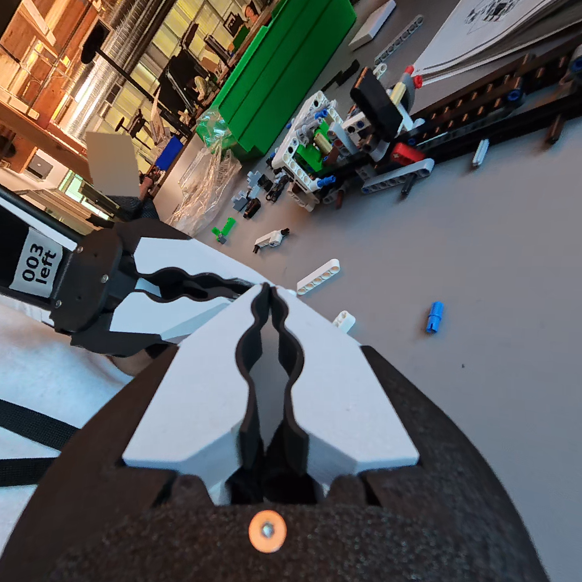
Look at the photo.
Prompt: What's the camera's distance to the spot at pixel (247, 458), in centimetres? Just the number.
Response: 7.2

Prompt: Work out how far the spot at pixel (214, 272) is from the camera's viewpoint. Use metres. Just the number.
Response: 0.165

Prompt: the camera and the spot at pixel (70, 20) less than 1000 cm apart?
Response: yes

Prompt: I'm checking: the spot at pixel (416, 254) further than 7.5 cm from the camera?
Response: yes

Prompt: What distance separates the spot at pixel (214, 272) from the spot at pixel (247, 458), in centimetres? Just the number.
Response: 11.0

